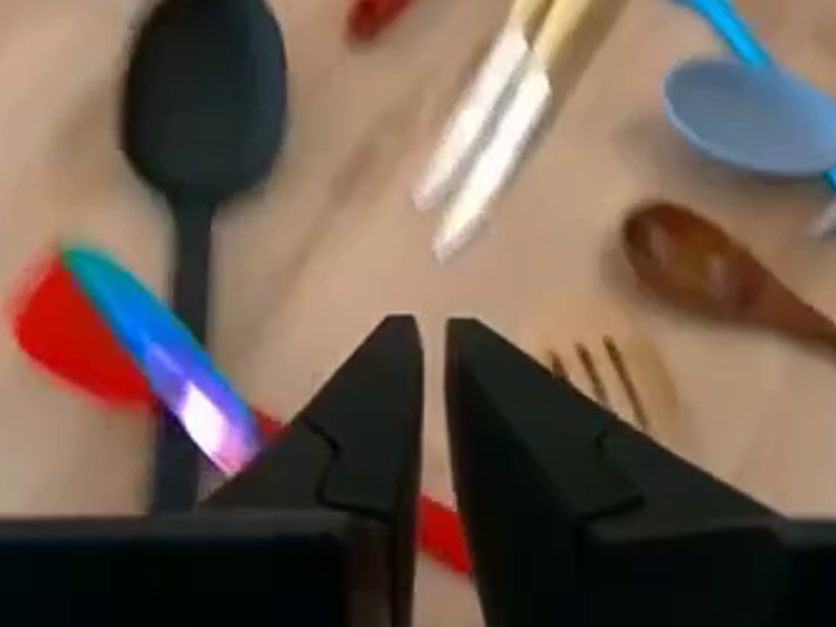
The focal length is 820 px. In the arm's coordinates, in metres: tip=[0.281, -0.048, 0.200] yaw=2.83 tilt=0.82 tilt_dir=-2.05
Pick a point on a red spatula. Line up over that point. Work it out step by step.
Red spatula: at (89, 339)
Spot straight below the gripper: (289, 506)
Gap right in the picture ≈ -0.073 m
Gap up in the picture ≈ 0.049 m
Picture right, in the arm's axes = (cos(yaw), sin(yaw)) = (cos(2.83), sin(2.83)) = (-0.952, 0.307)
Picture up, in the arm's axes = (-sin(yaw), cos(yaw)) = (-0.307, -0.952)
Move = gap right × picture right + gap up × picture up = -0.073 × (-0.952, 0.307) + 0.049 × (-0.307, -0.952) = (0.054, -0.069) m
New position = tip + move = (0.281, -0.048) + (0.054, -0.069) = (0.335, -0.117) m
Distance to move = √(0.054² + (-0.069)²) = 0.088 m
Lined up before the move (within 0.02 m)? 0.088 ≥ 0.02, so no
